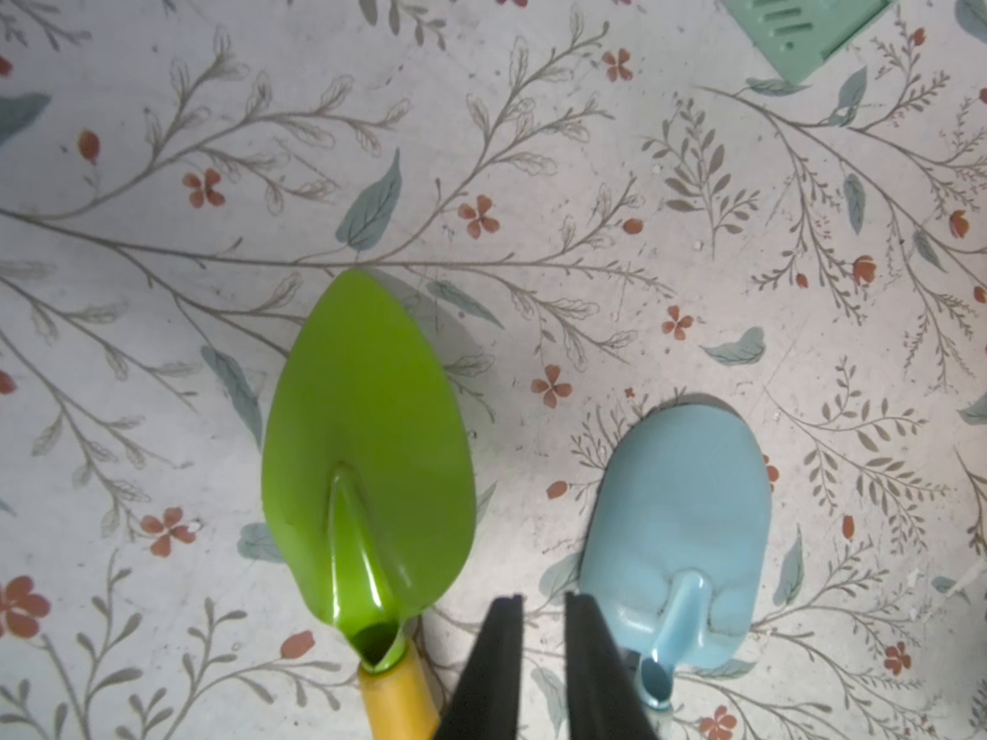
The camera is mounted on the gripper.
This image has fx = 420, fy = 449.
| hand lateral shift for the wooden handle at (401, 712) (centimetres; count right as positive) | -3.8 |
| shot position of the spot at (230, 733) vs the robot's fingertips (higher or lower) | lower |
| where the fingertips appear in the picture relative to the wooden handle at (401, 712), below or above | above |
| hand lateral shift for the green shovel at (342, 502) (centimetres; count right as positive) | -5.1 |
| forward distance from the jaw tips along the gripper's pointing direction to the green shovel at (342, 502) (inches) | 0.9 |
